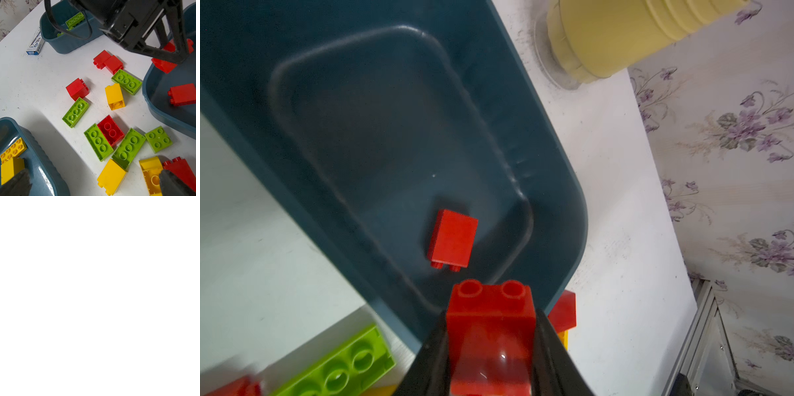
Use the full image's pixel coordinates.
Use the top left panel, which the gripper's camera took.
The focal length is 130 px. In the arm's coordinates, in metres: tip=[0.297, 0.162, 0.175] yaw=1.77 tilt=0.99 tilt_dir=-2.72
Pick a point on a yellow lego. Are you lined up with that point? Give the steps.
Yellow lego: at (152, 178)
Spot straight below the gripper: (119, 175)
Offset right in the image ≈ 0.040 m
Offset up in the image ≈ -0.001 m
Image right, in the arm's axes = (cos(yaw), sin(yaw)) = (cos(1.77), sin(1.77)) = (-0.198, 0.980)
Image up, in the arm's axes = (-sin(yaw), cos(yaw)) = (-0.980, -0.198)
Move = offset right × image right + offset up × image up = 0.040 × (-0.198, 0.980) + (-0.001) × (-0.980, -0.198) = (-0.007, 0.039) m
Target = tip + move = (0.297, 0.162) + (-0.007, 0.039) = (0.290, 0.201) m
Length of the move = √((-0.007)² + 0.039²) = 0.040 m
Lined up (within 0.02 m)? 0.040 ≥ 0.02, so no
